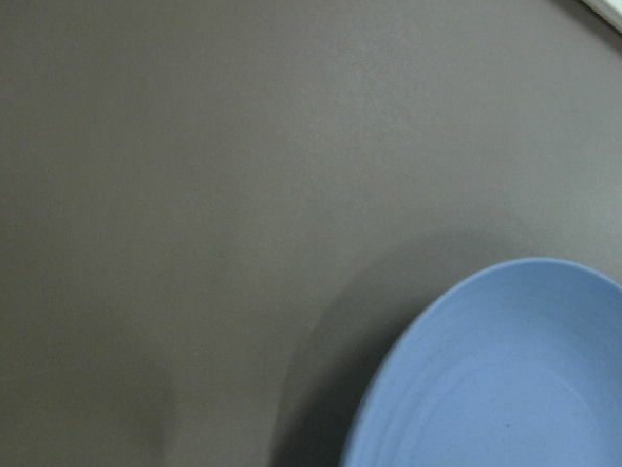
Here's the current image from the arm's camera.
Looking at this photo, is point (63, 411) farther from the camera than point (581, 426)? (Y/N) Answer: N
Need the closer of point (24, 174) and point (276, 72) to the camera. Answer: point (24, 174)
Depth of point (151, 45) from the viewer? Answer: 0.191m
